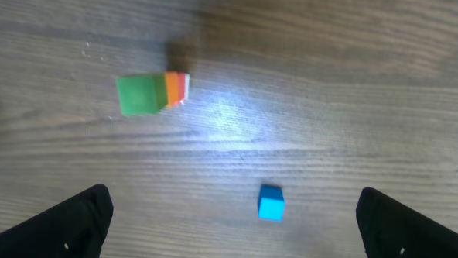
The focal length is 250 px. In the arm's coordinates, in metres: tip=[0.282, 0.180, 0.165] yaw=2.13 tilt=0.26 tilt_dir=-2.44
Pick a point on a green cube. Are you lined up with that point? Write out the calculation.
Green cube: pixel (140, 94)
Going straight down, the gripper lands at: (241, 111)
Gap right in the picture: about -0.066 m
Gap up in the picture: about 0.031 m
Picture right, in the arm's axes = (cos(yaw), sin(yaw)) = (cos(2.13), sin(2.13)) = (-0.531, 0.848)
Picture up, in the arm's axes = (-sin(yaw), cos(yaw)) = (-0.848, -0.531)
Move = gap right * picture right + gap up * picture up = -0.066 * (-0.531, 0.848) + 0.031 * (-0.848, -0.531) = (0.009, -0.072) m
Target = tip + move = (0.282, 0.180) + (0.009, -0.072) = (0.291, 0.108) m
Distance to move = sqrt(0.009^2 + (-0.072)^2) = 0.073 m
Lined up (within 0.02 m)? 0.073 >= 0.02, so no
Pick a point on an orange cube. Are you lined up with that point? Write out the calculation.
Orange cube: pixel (175, 88)
Going straight down, the gripper lands at: (241, 111)
Gap right in the picture: about -0.055 m
Gap up in the picture: about 0.030 m
Picture right, in the arm's axes = (cos(yaw), sin(yaw)) = (cos(2.13), sin(2.13)) = (-0.531, 0.848)
Picture up, in the arm's axes = (-sin(yaw), cos(yaw)) = (-0.848, -0.531)
Move = gap right * picture right + gap up * picture up = -0.055 * (-0.531, 0.848) + 0.030 * (-0.848, -0.531) = (0.004, -0.063) m
Target = tip + move = (0.282, 0.180) + (0.004, -0.063) = (0.286, 0.117) m
Distance to move = sqrt(0.004^2 + (-0.063)^2) = 0.063 m
Lined up (within 0.02 m)? 0.063 >= 0.02, so no
